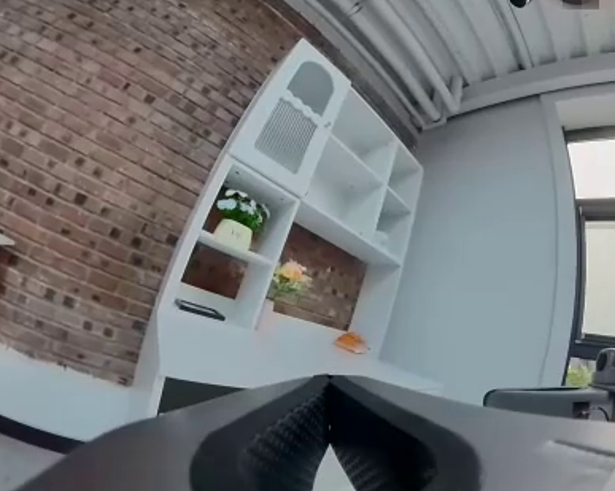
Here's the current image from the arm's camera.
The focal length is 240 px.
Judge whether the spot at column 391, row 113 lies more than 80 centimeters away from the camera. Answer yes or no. Yes
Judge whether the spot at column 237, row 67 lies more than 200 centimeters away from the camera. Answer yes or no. No
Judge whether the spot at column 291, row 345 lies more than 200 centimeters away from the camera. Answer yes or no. No
